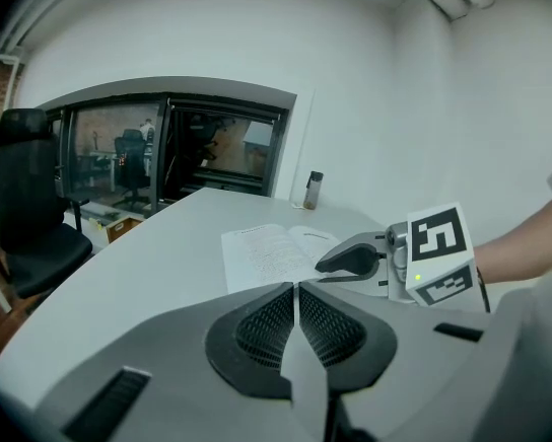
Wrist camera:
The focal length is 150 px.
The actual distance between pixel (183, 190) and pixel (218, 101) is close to 0.88 meters.
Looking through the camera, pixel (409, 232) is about 0.13 meters away.
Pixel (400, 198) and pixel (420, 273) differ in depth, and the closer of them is pixel (420, 273).
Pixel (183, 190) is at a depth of 1.38 meters.
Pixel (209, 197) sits 0.67 meters from the camera.
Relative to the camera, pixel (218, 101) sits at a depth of 0.87 meters.
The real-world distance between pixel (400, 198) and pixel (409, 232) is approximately 0.73 meters.
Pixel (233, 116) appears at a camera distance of 0.94 meters.
